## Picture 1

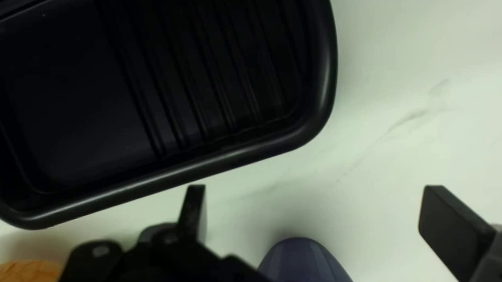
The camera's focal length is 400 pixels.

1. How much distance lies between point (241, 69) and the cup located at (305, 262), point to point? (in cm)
about 12.5 centimeters
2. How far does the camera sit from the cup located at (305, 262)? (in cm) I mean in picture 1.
about 23.0 centimeters
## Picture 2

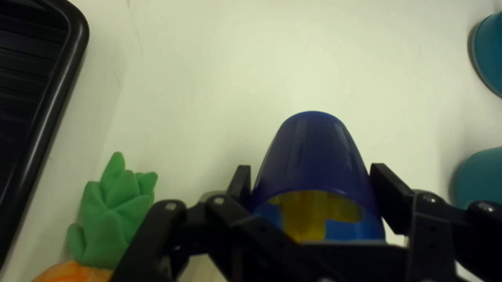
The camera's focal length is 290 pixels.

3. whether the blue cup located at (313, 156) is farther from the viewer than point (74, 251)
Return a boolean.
false
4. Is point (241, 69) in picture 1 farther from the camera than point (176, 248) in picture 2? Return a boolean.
true
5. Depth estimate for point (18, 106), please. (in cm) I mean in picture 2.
about 23.6 centimeters
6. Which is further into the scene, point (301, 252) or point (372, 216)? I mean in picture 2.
point (372, 216)
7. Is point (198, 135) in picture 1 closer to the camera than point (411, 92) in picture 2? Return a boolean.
true
